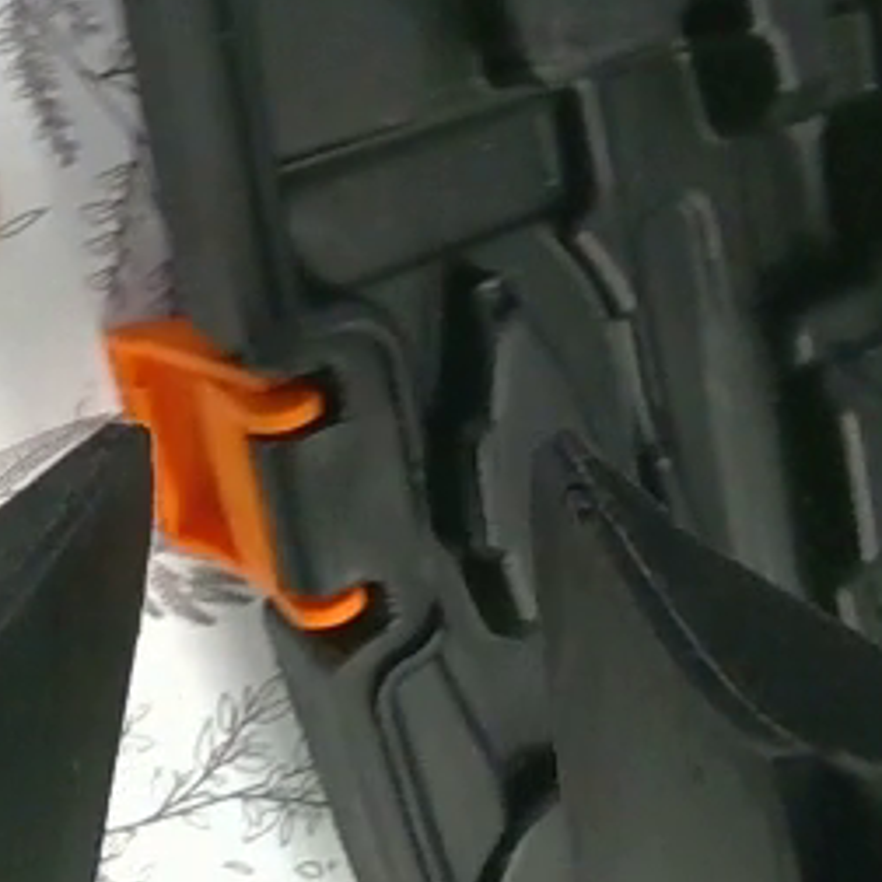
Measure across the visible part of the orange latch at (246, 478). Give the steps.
Real size ≈ 4.0 cm
Opposite edges: (205, 340), (289, 618)
Size in the image = √((289 - 205)² + (618 - 340)²) = 290 px
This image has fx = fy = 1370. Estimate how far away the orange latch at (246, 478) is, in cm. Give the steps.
Distance from the camera = focal length × real size / size in the image = 1370 × 4.0 / 290 = 18.9 cm
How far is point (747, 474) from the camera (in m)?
0.243
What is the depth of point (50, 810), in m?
0.102
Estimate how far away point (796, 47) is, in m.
0.224
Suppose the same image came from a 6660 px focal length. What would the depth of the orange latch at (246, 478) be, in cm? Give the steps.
Distance from the camera = focal length × real size / size in the image = 6660 × 4.0 / 290 = 91.9 cm
